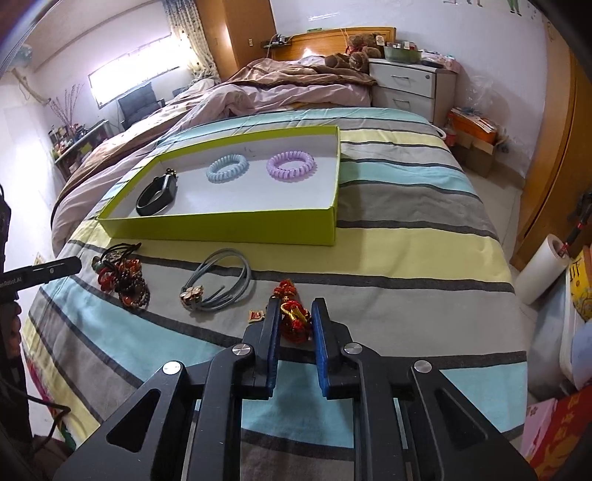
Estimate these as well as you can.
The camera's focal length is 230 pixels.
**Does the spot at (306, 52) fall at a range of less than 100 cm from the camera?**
no

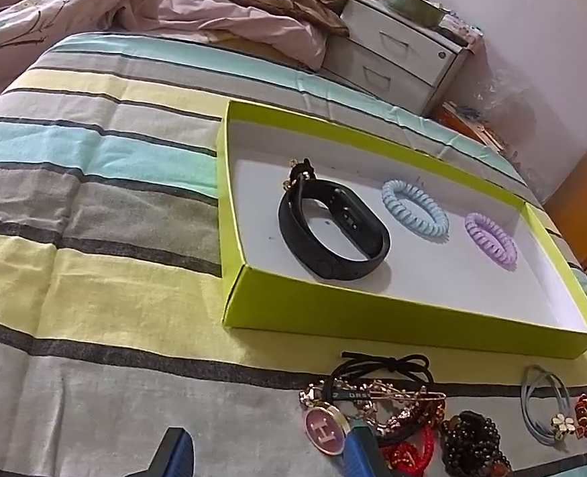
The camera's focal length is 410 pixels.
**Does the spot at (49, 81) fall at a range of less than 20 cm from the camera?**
no

